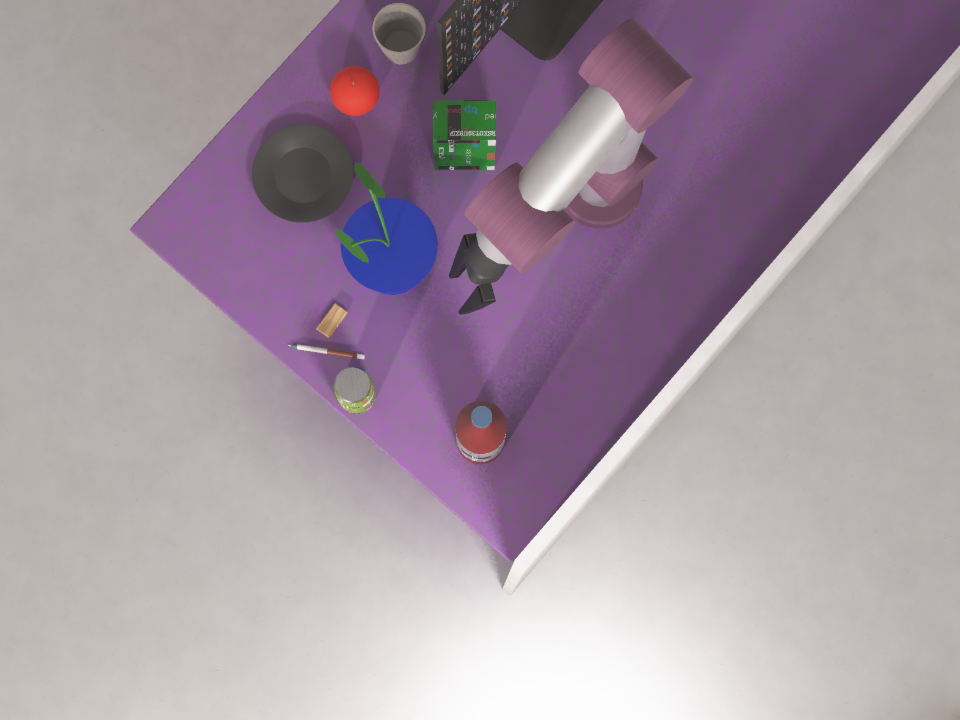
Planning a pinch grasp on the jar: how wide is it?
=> Best guess: 0.06 meters.
